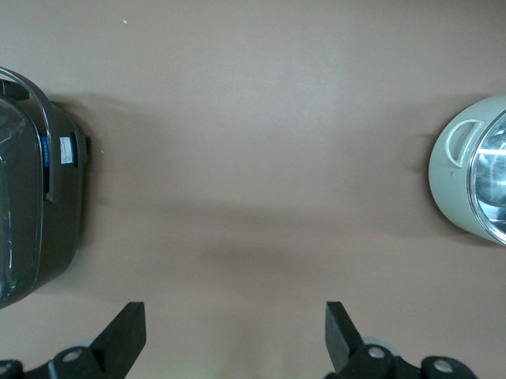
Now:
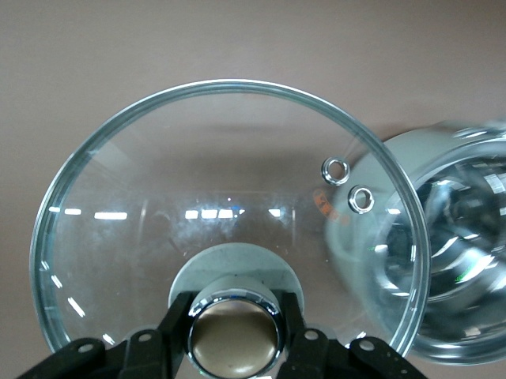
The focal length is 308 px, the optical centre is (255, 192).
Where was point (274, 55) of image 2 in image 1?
[403, 38]
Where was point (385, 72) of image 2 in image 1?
[482, 54]
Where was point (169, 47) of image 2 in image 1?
[333, 27]
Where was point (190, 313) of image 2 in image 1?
moved
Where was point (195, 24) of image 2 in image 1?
[352, 14]
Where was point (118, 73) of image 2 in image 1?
[297, 42]
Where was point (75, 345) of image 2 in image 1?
on the gripper
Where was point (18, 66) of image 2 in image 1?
[234, 33]
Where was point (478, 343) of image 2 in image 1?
out of view
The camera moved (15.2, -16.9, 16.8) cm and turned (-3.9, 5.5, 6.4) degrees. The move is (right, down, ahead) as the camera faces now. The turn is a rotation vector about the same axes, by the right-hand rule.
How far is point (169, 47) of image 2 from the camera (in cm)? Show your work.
In image 1: (333, 27)
Lens distortion: small
Without the rotation = (333, 27) rotated by (3.9, -5.5, -6.4) degrees = (284, -4)
Parallax in x = 284 - 169 = 115 px
Pixels from centre = 284 - 255 = 29 px
Depth = (focal length * move right - pixels from centre * move ahead) / parallax = (308 * 15.2 - 29 * 16.8) / 115 = (4681.6 - 487.2) / 115 = 4194.4 / 115 = 36.5 cm
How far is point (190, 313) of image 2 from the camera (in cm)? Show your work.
In image 1: it moved, so can't triangulate
Estimated depth ≈ 13.2 cm
